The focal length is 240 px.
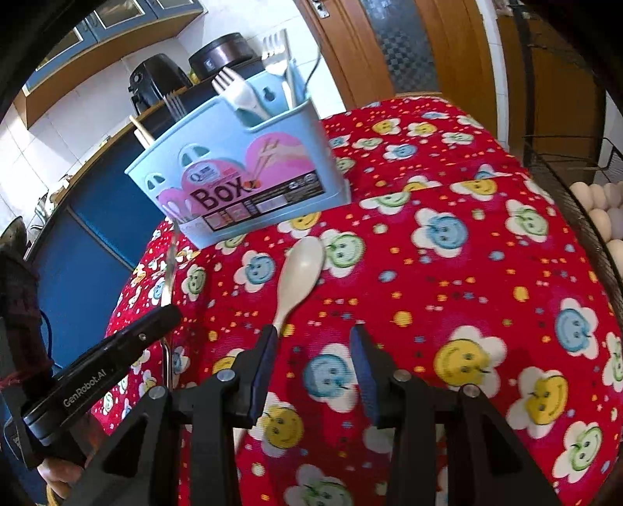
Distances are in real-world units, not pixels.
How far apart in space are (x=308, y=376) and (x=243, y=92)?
0.231 m

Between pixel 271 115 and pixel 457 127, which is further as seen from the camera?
pixel 457 127

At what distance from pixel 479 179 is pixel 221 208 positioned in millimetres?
236

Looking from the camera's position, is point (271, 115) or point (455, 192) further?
point (271, 115)

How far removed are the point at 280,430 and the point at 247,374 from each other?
63 millimetres

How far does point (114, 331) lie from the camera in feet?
0.841

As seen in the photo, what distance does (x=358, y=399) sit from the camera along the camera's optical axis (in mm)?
110

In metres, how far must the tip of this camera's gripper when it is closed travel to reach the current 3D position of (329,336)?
0.014

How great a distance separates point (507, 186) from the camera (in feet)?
0.441

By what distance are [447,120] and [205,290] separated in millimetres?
351

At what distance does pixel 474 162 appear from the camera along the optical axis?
175mm

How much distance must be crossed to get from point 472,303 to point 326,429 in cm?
10.5

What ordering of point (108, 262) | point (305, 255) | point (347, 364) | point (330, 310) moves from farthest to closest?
1. point (108, 262)
2. point (305, 255)
3. point (330, 310)
4. point (347, 364)

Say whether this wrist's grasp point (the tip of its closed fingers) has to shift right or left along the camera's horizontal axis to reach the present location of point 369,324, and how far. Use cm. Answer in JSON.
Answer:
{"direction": "right", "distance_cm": 3.2}

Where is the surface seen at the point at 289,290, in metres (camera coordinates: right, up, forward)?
(-0.016, -0.014, 0.165)

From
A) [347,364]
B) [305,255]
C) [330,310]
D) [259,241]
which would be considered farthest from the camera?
[259,241]

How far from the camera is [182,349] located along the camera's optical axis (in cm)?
18.4

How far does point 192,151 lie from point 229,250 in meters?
0.099

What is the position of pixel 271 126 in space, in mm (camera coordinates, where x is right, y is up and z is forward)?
(-29, 102, 146)

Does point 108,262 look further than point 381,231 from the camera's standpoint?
Yes

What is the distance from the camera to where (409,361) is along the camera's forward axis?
0.110 m

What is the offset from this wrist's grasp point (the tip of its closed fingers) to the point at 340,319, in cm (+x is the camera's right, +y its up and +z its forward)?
(1.6, 0.7, 1.4)

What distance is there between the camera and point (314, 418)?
0.370 ft

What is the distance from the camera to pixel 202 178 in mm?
172

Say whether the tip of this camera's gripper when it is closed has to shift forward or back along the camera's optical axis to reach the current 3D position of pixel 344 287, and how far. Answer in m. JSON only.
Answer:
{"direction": "forward", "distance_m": 0.026}

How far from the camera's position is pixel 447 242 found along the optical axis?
0.458 feet

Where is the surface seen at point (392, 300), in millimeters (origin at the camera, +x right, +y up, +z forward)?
(47, -18, 135)
